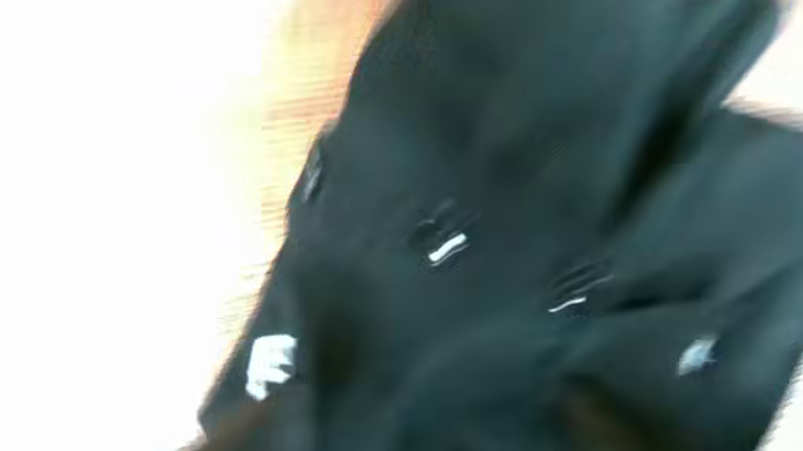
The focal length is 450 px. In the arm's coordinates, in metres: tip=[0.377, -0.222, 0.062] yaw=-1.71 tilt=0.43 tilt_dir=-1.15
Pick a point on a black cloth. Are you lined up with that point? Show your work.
Black cloth: at (646, 219)
Spot straight below the gripper: (368, 292)
Gap right in the picture ≈ 0.129 m
Gap up in the picture ≈ 0.016 m
Picture right, in the arm's axes = (cos(yaw), sin(yaw)) = (cos(-1.71), sin(-1.71)) = (-0.139, -0.990)
Picture up, in the arm's axes = (-sin(yaw), cos(yaw)) = (0.990, -0.139)
Move = gap right × picture right + gap up × picture up = 0.129 × (-0.139, -0.990) + 0.016 × (0.990, -0.139) = (-0.002, -0.130) m
Goal = tip + move = (0.377, -0.222) + (-0.002, -0.130) = (0.375, -0.352) m
Distance to move = √((-0.002)² + (-0.130)²) = 0.130 m
Lined up (within 0.02 m)? 0.130 ≥ 0.02, so no
